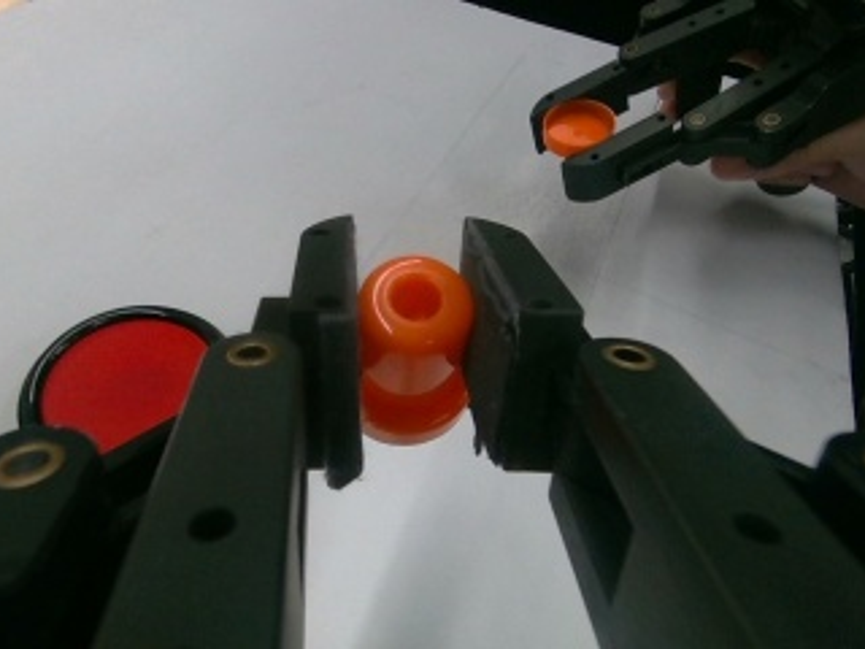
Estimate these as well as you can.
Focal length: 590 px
- If a caption for this image read 'the orange knob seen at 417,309 is on the right, the shallow orange cap seen at 579,117 is on the left', would the caption contain an error?
= yes
- If a flash went off at the camera, which object would its light reach last, the orange knob or the shallow orange cap seen at 579,117?
= the shallow orange cap
- Scanning the photo from the right edge inward, does the orange knob show up later than the shallow orange cap seen at 579,117?
= yes
